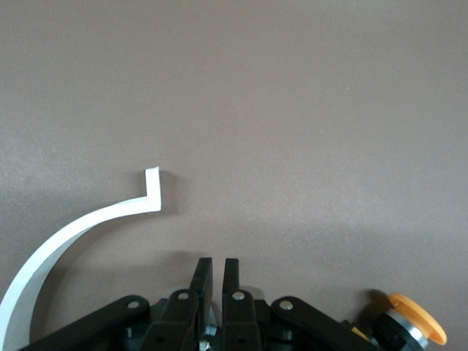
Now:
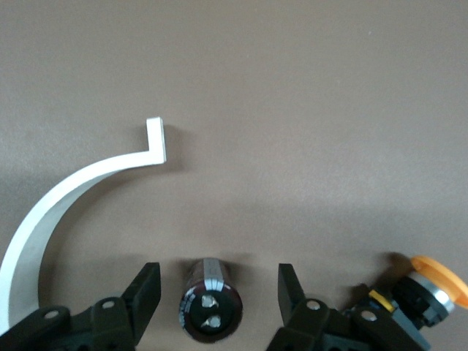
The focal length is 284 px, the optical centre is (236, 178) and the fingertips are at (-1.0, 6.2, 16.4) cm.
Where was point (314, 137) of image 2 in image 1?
[299, 182]
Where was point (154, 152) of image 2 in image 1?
[151, 200]
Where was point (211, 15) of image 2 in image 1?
[206, 70]
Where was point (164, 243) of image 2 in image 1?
[158, 284]
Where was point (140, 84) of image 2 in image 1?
[138, 132]
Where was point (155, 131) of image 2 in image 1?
[154, 182]
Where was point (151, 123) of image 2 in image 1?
[149, 172]
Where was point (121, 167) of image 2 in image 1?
[119, 214]
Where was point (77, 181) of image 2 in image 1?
[74, 229]
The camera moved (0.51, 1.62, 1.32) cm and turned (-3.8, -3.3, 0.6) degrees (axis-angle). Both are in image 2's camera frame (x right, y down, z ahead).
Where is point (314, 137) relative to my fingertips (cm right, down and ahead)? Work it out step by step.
Match in image 1: (299, 182)
Lens distortion: small
With the camera's turn undone = (299, 182) rotated by (3.8, 3.3, -0.6) degrees = (316, 162)
Shift in y = 162 − 137 = 25 px
Pixels from centre = 162 − 178 = -16 px
Depth = (focal length × move down − pixels from centre × move ahead) ÷ shift = (284 × 1.62 − (-16) × 1.32) ÷ 25 = (460.08 − (-21.12)) ÷ 25 = 481.2 ÷ 25 = 19.2 cm
Right of the camera = (x − centre x) × depth ÷ focal length = (314 − 236) × 19.2 ÷ 284 = 5.3 cm
Down from the camera = (y − centre y) × depth ÷ focal length = (137 − 178) × 19.2 ÷ 284 = -2.8 cm
Offset = (right, down, depth) − fingertips = (5.3, -2.8, 19.2) − (-1.0, 6.2, 16.4) = (6.3, -9.0, 2.8) cm
Between the fingers? no
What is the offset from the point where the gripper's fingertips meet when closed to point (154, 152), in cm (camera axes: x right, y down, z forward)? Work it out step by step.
Match in image 1: (151, 200)
Lens distortion: small
With the camera's turn undone = (151, 200) rotated by (3.8, 3.3, -0.6) degrees = (169, 182)
Shift in y = 182 − 152 = 30 px
Pixels from centre = 182 − 178 = 4 px
Depth = (focal length × move down − pixels from centre × move ahead) ÷ shift = (284 × 1.62 − 4 × 1.32) ÷ 30 = (460.08 − 5.28) ÷ 30 = 454.8 ÷ 30 = 15.2 cm
Right of the camera = (x − centre x) × depth ÷ focal length = (154 − 236) × 15.2 ÷ 284 = -4.4 cm
Down from the camera = (y − centre y) × depth ÷ focal length = (152 − 178) × 15.2 ÷ 284 = -1.4 cm
Offset = (right, down, depth) − fingertips = (-4.4, -1.4, 15.2) − (-1.0, 6.2, 16.4) = (-3.4, -7.6, -1.2) cm
Between the fingers? no
